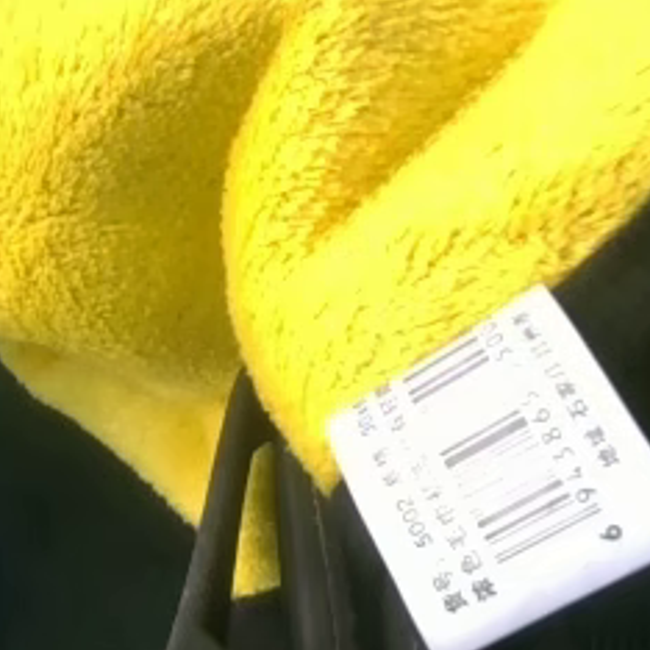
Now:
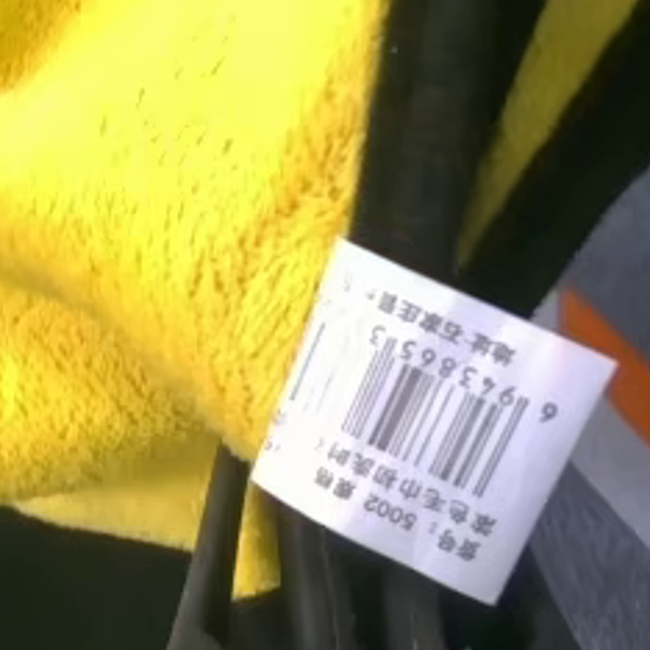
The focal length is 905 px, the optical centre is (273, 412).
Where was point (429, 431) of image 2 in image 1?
moved
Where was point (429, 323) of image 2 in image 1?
moved
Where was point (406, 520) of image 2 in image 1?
moved
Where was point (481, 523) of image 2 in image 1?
moved
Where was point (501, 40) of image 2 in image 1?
moved
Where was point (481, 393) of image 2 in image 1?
moved
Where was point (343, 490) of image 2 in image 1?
moved
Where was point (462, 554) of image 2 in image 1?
moved
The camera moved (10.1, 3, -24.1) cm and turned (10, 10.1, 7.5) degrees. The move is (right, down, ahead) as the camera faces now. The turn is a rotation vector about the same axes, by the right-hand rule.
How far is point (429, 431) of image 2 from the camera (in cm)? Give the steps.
Same point in image 1: it moved, so can't triangulate
Depth by eye ≈ 7.7 cm
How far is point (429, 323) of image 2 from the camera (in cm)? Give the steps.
Same point in image 1: it moved, so can't triangulate
Depth by eye ≈ 7.8 cm
